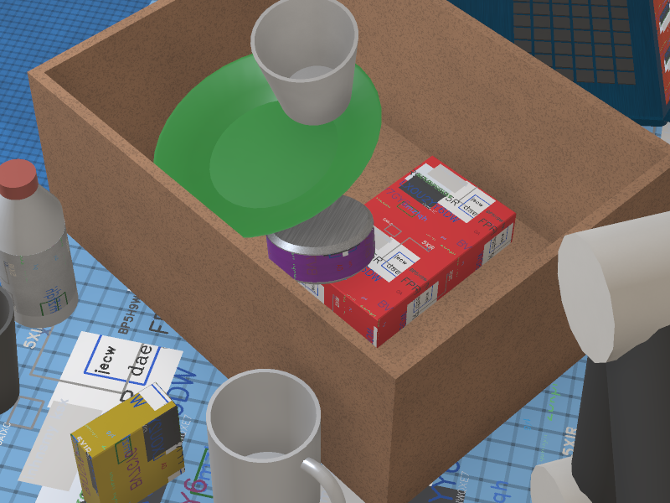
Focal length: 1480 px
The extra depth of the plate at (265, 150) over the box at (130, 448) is 178 millimeters.
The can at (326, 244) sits 1126 millimeters from the camera.
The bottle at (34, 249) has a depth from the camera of 1115 millimeters.
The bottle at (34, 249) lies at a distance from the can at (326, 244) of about 220 millimeters.
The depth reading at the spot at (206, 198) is 1187 millimeters.
